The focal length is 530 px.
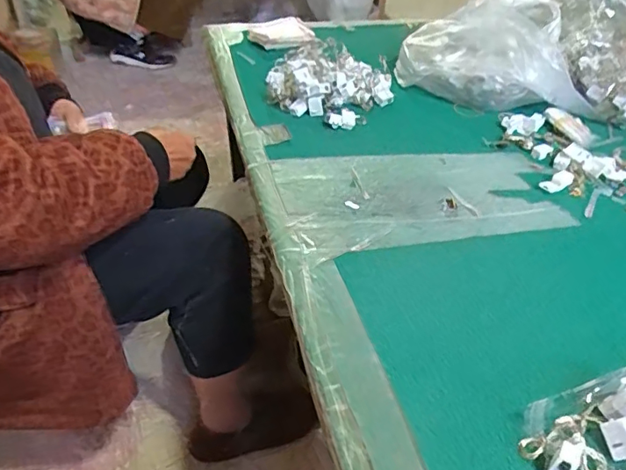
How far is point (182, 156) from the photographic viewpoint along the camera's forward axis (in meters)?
0.771

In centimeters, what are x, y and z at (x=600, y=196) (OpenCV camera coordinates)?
(36.1, -4.9, 64.6)

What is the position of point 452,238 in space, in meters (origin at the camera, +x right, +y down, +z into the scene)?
(0.156, 0.004, 0.586)

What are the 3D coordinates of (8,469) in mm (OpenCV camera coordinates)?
(-538, 416, 980)

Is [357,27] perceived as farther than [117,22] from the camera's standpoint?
No

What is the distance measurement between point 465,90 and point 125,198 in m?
0.538

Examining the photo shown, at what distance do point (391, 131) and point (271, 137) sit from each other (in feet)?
0.580

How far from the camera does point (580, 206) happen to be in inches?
24.88

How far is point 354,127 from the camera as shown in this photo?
0.778m

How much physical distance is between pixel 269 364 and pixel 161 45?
6.024 ft

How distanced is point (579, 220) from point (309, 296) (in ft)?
1.124

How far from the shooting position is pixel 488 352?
1.475 feet

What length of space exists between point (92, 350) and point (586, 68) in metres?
0.854

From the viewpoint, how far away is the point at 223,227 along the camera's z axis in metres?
0.733

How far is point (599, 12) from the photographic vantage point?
82.7cm

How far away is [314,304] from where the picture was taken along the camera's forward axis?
0.502m

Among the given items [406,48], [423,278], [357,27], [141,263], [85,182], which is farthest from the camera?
[357,27]

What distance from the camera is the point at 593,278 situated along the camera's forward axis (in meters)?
0.524

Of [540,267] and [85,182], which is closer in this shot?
[540,267]

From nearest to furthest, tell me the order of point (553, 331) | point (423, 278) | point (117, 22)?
point (553, 331), point (423, 278), point (117, 22)

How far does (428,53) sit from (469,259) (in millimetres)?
458

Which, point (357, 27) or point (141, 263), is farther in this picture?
point (357, 27)

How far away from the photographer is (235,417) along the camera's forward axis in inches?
37.45
